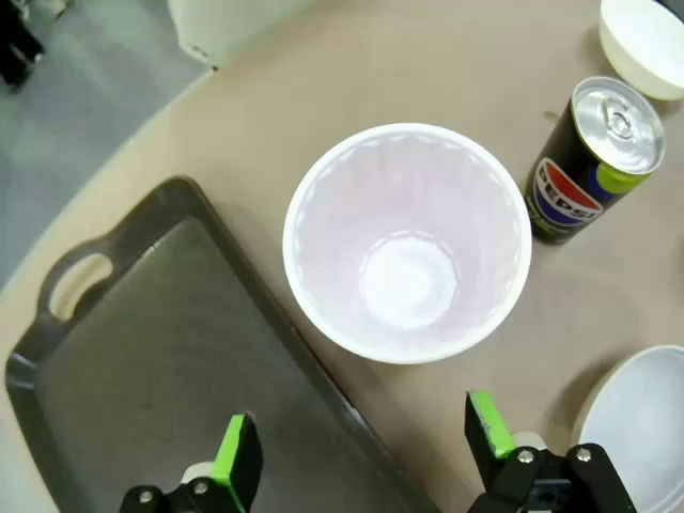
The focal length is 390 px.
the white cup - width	3.8 inches
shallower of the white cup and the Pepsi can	The Pepsi can
